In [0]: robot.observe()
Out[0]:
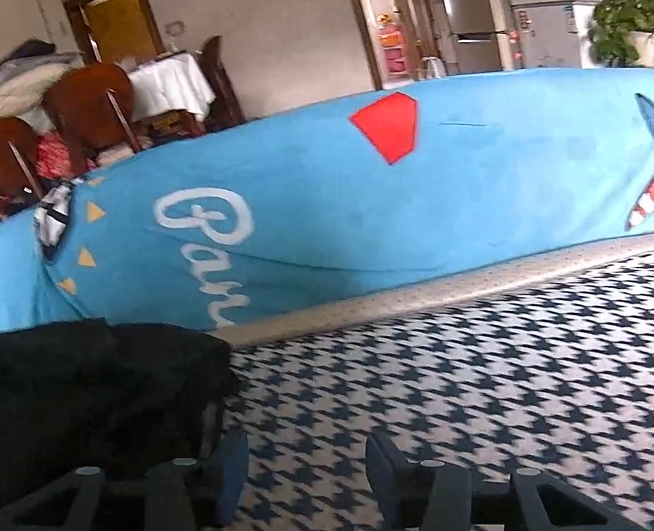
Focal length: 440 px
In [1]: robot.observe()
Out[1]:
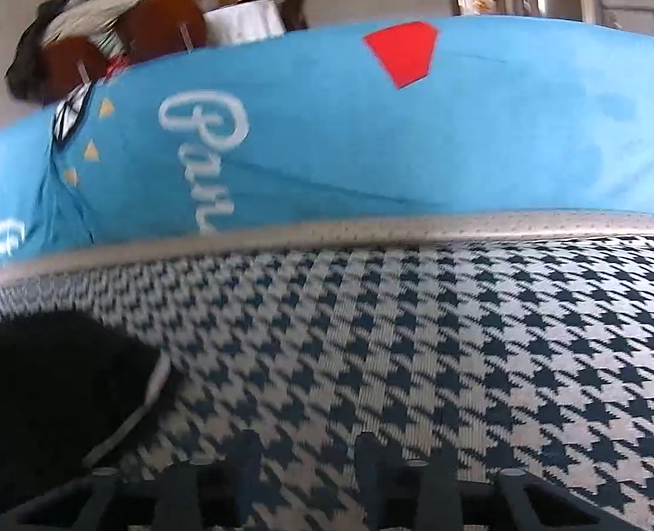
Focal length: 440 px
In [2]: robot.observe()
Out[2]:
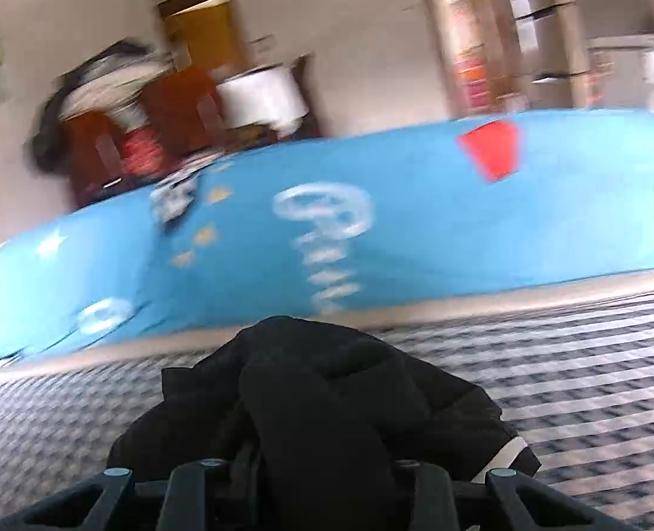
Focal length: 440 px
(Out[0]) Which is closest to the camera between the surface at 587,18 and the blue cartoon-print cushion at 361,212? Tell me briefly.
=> the blue cartoon-print cushion at 361,212
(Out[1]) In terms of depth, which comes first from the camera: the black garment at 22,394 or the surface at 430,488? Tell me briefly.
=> The surface at 430,488, it seems.
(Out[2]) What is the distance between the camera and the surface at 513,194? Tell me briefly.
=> 39.6 centimeters or so.
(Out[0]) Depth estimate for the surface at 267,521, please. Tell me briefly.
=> Its depth is about 22.0 centimeters.
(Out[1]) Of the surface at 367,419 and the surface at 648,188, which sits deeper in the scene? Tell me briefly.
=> The surface at 648,188 is the farther one.
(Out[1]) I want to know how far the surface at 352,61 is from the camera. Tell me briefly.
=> Somewhere near 32.8 centimeters.
